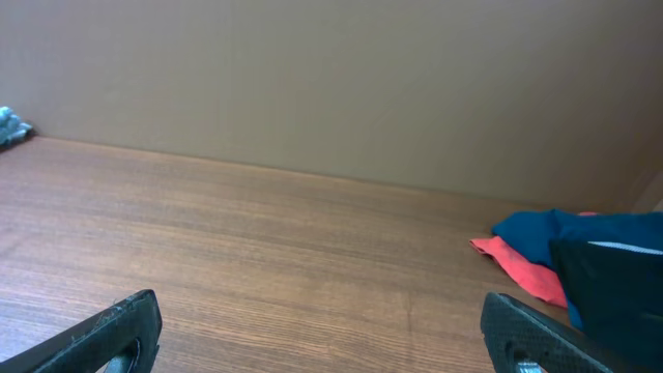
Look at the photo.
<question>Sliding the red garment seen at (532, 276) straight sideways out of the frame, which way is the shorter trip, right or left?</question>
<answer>right</answer>
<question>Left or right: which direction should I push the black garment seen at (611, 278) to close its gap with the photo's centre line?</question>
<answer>left</answer>
